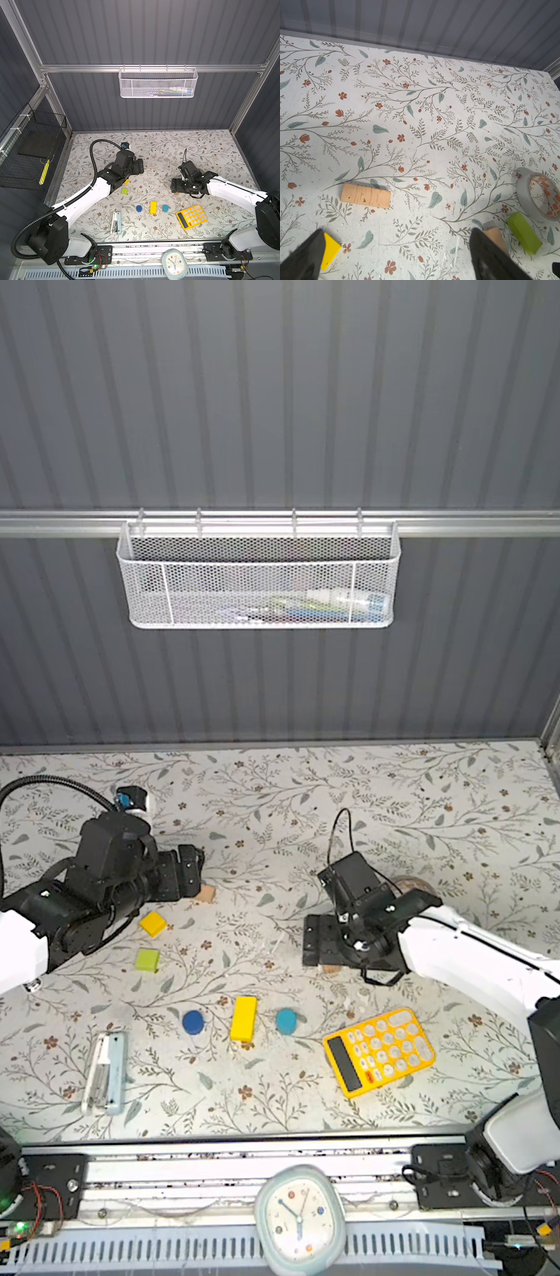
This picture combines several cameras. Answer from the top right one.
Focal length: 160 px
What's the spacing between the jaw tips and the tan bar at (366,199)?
167 mm.
